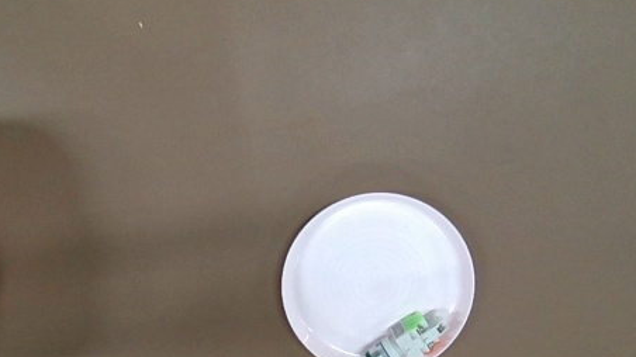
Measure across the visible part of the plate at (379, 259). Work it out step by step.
Physical span ≈ 18.5 cm
Opposite edges: (282, 284), (473, 284)
Span in the image = 473 − 282 = 191 px
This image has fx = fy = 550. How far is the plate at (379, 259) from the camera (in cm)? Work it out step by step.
Distance = focal length × physical span / span in the image = 550 × 18.5 / 191 = 53.3 cm
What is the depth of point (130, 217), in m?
0.55
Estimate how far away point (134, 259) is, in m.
0.56
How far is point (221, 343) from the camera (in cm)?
57.2
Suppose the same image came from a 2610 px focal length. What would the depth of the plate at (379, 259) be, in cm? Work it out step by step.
Distance = focal length × physical span / span in the image = 2610 × 18.5 / 191 = 252.8 cm
